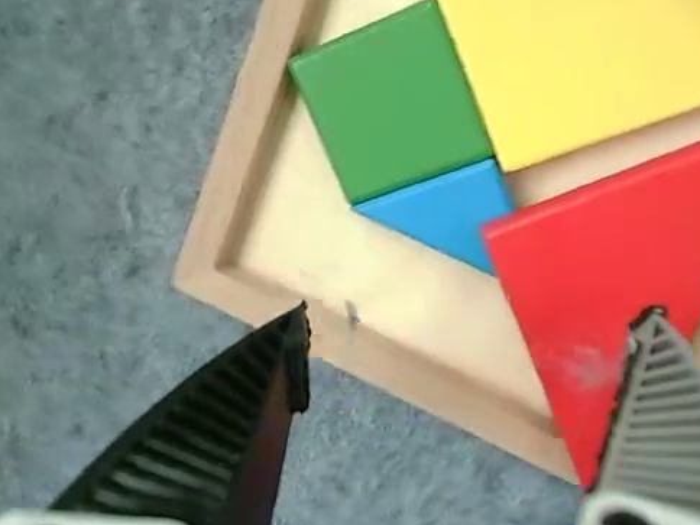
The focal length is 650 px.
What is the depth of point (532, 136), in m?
0.137
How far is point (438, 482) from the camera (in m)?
0.176
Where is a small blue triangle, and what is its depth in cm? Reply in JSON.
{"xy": [440, 211], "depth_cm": 14.6}
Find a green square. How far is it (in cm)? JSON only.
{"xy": [385, 91], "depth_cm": 14.1}
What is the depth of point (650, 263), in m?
0.139
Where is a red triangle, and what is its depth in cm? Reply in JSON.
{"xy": [655, 233], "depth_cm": 13.7}
